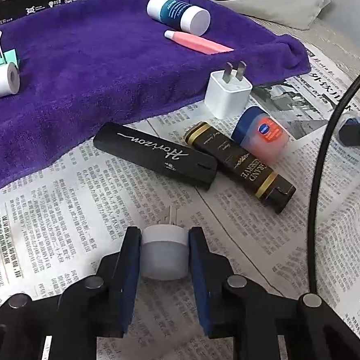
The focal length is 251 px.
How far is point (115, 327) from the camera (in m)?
0.060
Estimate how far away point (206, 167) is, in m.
0.145
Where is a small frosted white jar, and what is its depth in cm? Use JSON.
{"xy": [165, 253], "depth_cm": 10.3}
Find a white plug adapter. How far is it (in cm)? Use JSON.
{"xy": [227, 90], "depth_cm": 16.5}
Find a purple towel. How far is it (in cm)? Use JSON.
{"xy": [86, 71], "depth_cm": 20.6}
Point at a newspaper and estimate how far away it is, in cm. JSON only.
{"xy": [54, 214], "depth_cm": 13.5}
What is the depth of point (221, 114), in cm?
18.4
